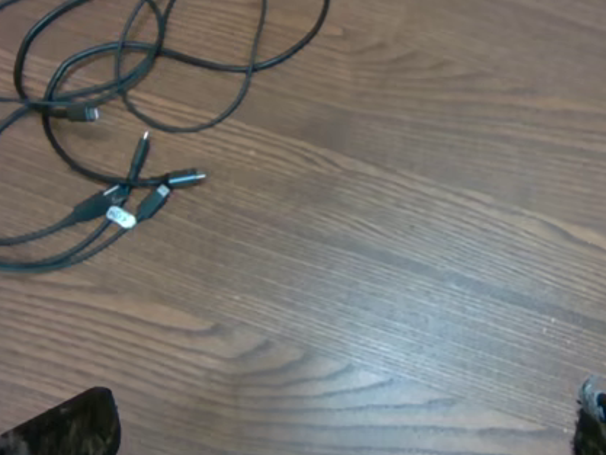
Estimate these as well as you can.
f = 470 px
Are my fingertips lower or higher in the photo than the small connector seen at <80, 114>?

lower

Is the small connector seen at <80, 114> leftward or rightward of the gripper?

left

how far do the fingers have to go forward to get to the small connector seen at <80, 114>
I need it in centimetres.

31.5

